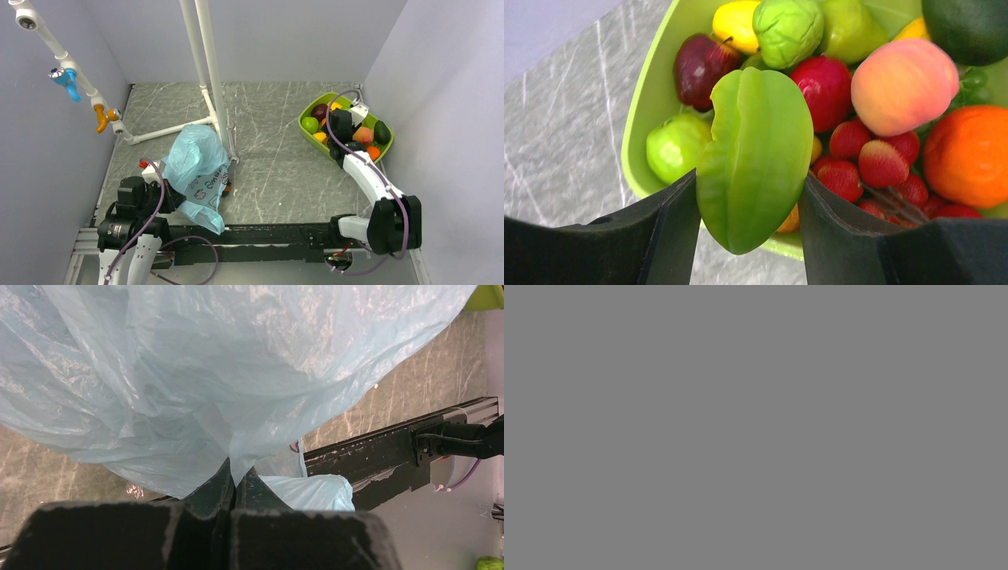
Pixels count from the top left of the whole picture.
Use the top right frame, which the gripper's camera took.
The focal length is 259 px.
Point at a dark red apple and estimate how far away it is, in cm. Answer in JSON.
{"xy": [700, 62], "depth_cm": 27.6}
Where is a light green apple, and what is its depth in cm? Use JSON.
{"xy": [673, 148], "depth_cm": 25.0}
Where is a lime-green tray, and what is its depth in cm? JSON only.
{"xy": [636, 136], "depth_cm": 26.7}
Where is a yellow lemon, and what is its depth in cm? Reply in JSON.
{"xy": [732, 24], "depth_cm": 29.5}
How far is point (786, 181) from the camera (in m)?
0.12
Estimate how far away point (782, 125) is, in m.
0.12
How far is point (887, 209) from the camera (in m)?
0.21
